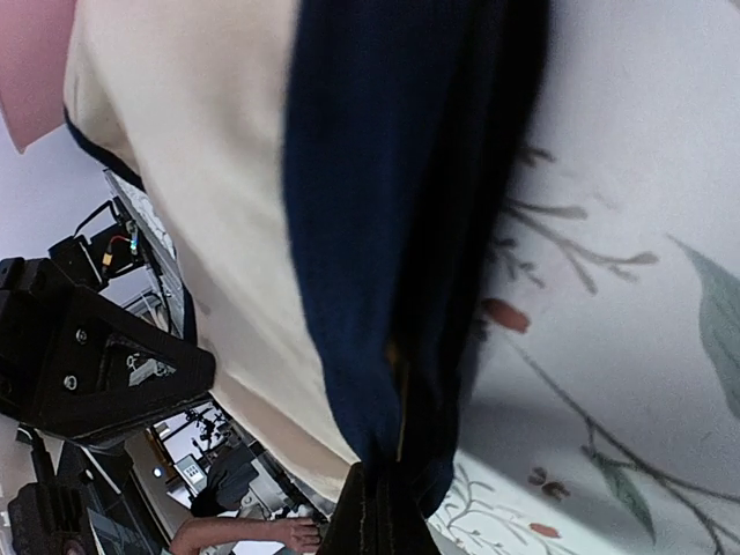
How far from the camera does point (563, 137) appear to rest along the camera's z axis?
0.037 metres

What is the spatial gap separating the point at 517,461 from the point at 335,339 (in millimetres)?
49

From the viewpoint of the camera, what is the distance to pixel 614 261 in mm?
40

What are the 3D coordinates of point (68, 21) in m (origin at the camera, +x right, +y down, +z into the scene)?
(-0.235, -0.197, 0.198)

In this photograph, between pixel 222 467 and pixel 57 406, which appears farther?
pixel 222 467

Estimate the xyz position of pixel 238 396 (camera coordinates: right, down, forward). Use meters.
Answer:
(-0.051, 0.046, 0.140)

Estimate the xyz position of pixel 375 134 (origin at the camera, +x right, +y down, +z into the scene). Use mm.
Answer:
(0, -17, 47)

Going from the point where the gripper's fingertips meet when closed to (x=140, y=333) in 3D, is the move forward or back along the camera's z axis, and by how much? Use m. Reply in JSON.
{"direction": "forward", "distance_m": 0.051}

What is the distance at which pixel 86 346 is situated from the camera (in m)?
0.139

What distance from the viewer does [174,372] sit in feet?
0.456

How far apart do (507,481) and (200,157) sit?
108 millimetres

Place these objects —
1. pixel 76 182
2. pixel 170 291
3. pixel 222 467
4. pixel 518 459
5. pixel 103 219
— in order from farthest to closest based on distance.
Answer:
pixel 222 467 → pixel 76 182 → pixel 103 219 → pixel 170 291 → pixel 518 459

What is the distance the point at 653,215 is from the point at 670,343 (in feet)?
0.055

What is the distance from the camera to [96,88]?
0.124 m

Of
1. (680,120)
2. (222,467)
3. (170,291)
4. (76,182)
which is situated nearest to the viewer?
(680,120)

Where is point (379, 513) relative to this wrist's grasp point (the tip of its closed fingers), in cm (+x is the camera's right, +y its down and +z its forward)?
(0.0, -0.5, -2.5)

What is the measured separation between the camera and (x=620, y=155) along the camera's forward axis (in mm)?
34

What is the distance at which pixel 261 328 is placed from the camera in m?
0.106

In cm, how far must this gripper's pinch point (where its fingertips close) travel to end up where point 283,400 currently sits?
4.2

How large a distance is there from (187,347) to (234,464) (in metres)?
2.907

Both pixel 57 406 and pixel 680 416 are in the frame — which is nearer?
pixel 680 416

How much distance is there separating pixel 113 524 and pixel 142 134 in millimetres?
5195

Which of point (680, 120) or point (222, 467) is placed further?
point (222, 467)

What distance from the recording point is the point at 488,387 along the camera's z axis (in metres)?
0.071

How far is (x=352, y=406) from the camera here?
7.8cm

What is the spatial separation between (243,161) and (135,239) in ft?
1.557

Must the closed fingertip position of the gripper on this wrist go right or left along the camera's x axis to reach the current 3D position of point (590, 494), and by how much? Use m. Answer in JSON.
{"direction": "right", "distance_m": 0.042}
